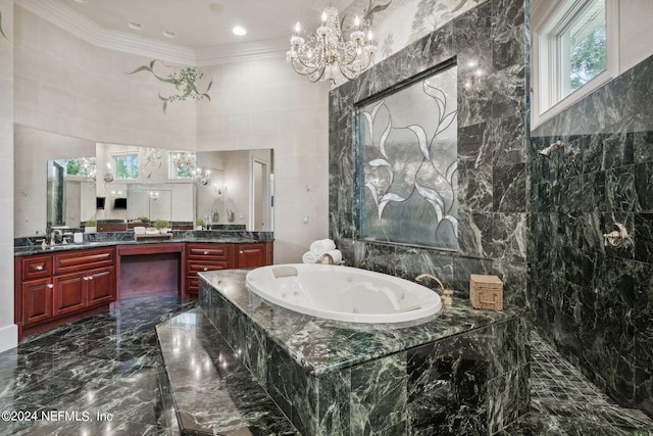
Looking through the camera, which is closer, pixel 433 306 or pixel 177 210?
pixel 433 306

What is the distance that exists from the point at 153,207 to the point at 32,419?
2899 millimetres

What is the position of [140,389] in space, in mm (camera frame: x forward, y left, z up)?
(1970, 1210, -1114)

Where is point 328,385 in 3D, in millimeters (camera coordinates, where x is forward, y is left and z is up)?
(1094, -6, -604)

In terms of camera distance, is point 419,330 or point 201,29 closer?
point 419,330

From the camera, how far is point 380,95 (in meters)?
2.81

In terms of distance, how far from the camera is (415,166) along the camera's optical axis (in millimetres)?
2523

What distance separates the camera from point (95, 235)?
12.5 feet

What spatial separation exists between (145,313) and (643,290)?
13.7ft

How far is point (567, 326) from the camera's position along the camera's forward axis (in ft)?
7.37

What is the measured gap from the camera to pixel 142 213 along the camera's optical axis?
163 inches

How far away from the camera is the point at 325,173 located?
4.07 meters

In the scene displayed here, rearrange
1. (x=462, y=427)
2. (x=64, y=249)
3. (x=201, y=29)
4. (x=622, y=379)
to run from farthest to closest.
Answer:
1. (x=201, y=29)
2. (x=64, y=249)
3. (x=622, y=379)
4. (x=462, y=427)

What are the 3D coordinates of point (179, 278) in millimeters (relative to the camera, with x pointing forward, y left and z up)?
(4215, 2051, -837)

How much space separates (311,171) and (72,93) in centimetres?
293

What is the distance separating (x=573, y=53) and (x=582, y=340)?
209 centimetres

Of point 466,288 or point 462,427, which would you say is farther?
point 466,288

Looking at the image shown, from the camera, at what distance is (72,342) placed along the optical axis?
106 inches

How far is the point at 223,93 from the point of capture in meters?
4.31

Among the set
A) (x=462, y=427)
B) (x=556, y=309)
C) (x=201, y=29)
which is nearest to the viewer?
(x=462, y=427)

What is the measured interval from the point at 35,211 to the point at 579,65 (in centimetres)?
505

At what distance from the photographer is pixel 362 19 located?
2.99m

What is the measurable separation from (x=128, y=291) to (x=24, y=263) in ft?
4.31
